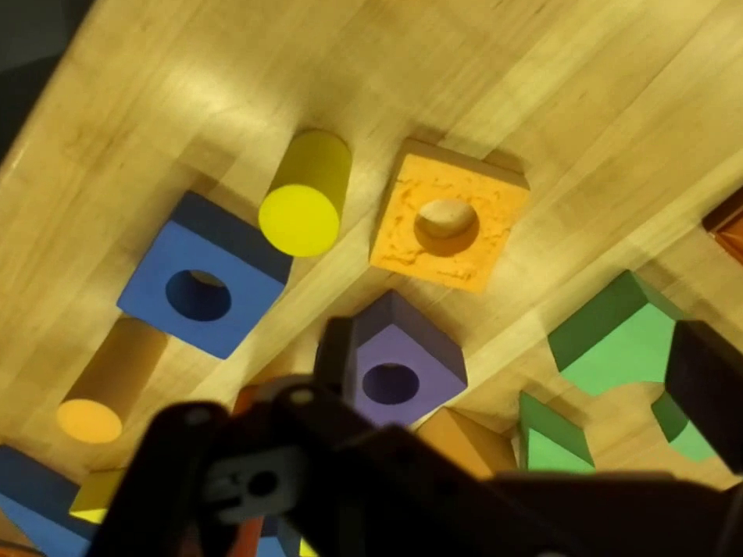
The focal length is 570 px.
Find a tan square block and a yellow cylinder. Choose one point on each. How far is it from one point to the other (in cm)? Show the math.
Tan square block: at (493, 223), depth ≈ 32.9 cm
Yellow cylinder: at (306, 196), depth ≈ 26.1 cm
Gap in the image plane ≈ 9.5 cm
Depth gap = 32.9 - 26.1 = 6.8 cm
Straight-line distance = sqrt(gap in the image plane^2 + depth gap^2) = sqrt(9.5^2 + 6.8^2) = 11.7 cm
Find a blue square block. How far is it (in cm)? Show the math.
Pixel: (251, 299)
Edge pixels: (175, 337), (243, 221)
Apparent size = sqrt((243 - 175)^2 + (337 - 221)^2) = 134 px
Actual size ≈ 8.3 cm
Distance = focal length * actual size / apparent size = 570 * 8.3 / 134 = 35.3 cm
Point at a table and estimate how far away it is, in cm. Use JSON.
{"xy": [573, 88], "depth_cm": 30.7}
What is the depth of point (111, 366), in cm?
35.3
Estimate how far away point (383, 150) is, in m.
0.33
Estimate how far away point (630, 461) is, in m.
0.48
